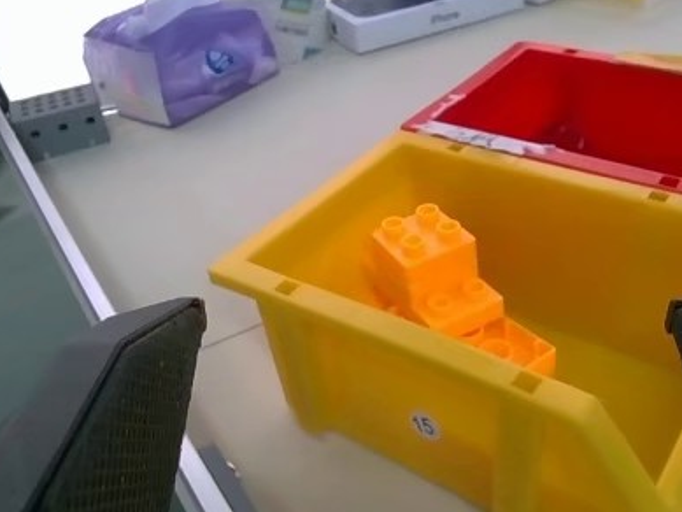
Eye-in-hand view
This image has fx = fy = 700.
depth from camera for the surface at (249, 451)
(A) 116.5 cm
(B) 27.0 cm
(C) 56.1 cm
B
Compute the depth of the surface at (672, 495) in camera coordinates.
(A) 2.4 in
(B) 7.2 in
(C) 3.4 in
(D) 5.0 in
B
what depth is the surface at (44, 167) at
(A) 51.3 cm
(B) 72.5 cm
A
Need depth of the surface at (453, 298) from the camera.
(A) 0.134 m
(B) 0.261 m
B
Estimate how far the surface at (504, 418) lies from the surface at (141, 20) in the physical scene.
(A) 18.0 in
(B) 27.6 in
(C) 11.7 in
A
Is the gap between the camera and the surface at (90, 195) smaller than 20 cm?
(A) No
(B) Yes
A
